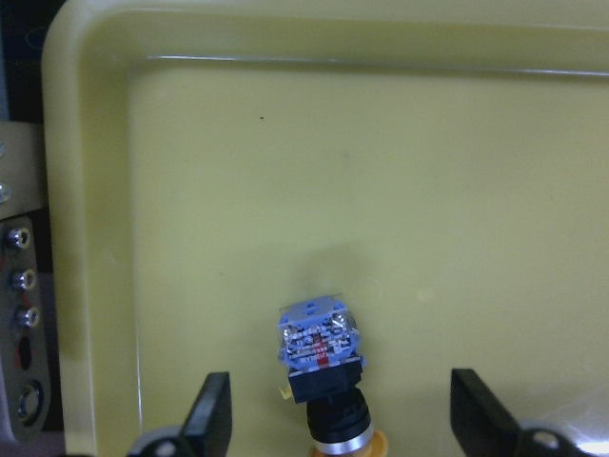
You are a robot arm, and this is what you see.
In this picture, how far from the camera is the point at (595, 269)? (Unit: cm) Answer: 22 cm
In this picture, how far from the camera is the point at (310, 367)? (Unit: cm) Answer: 19 cm
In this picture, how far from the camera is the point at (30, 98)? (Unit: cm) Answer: 18 cm
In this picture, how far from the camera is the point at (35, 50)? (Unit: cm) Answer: 18 cm
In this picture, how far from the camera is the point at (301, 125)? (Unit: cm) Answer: 21 cm
